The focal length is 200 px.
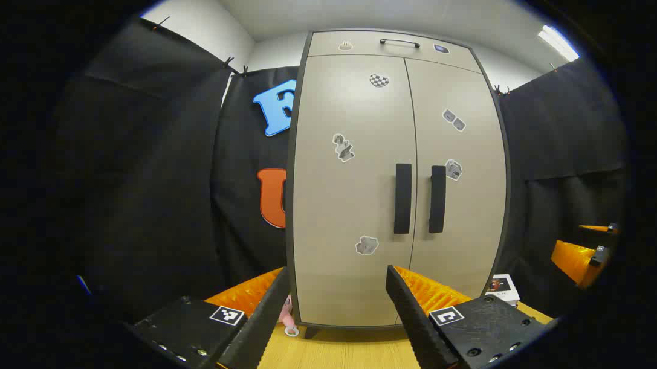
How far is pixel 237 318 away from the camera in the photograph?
0.201 ft

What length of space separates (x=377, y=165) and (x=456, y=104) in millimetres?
276

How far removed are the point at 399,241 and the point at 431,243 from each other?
0.248ft

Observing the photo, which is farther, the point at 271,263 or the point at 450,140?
the point at 271,263

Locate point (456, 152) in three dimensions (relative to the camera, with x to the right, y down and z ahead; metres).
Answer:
(0.280, -0.082, 0.353)

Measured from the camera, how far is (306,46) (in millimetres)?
400

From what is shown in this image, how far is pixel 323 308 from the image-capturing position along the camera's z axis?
370 millimetres

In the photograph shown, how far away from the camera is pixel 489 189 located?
12.81 inches

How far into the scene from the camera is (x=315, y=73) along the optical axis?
0.387 meters

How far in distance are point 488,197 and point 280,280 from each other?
0.448 m

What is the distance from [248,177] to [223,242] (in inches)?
15.77

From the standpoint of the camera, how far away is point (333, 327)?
362 millimetres

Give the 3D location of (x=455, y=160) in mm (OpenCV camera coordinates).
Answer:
(275, -60, 353)

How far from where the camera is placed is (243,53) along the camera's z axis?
3.395 feet

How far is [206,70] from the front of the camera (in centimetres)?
62.6

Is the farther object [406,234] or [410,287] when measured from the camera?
[406,234]

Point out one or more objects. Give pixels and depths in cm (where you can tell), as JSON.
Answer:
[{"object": "white box", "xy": [503, 288]}, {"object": "beige double-door shoe cabinet", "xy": [352, 195], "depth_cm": 36.8}, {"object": "thin handle", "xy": [399, 43]}, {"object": "yellow table", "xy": [346, 359]}]
